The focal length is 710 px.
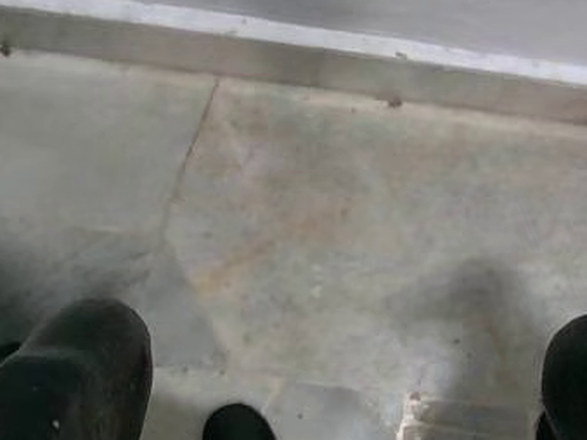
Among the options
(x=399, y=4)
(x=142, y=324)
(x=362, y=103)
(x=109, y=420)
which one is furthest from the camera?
(x=362, y=103)

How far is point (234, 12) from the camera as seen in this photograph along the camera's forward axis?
61.6cm

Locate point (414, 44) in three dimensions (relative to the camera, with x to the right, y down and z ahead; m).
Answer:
(0.107, -0.152, 0.626)

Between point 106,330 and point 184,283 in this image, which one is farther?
point 184,283

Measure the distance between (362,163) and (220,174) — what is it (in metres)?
0.14

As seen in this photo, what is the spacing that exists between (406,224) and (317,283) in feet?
0.34

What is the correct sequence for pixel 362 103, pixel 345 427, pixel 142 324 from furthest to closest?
1. pixel 362 103
2. pixel 345 427
3. pixel 142 324

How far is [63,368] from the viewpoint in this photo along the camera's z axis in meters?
0.07

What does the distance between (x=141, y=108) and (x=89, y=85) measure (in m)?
0.06

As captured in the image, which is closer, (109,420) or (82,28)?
(109,420)

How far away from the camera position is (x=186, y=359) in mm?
648

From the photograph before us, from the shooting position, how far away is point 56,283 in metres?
0.66

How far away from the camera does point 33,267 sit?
66.2 centimetres

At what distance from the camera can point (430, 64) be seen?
63.9 centimetres

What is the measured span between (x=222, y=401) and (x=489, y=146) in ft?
1.19

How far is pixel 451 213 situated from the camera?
0.69m

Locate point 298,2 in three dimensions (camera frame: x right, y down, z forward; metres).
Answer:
(0.005, -0.176, 0.588)

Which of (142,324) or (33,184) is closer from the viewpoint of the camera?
(142,324)

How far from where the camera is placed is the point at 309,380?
648mm

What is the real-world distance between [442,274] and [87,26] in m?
0.40

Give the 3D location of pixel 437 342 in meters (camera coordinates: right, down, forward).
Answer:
(0.138, 0.117, 0.661)

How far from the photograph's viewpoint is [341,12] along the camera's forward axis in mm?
594

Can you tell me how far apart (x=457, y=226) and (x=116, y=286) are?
13.13 inches
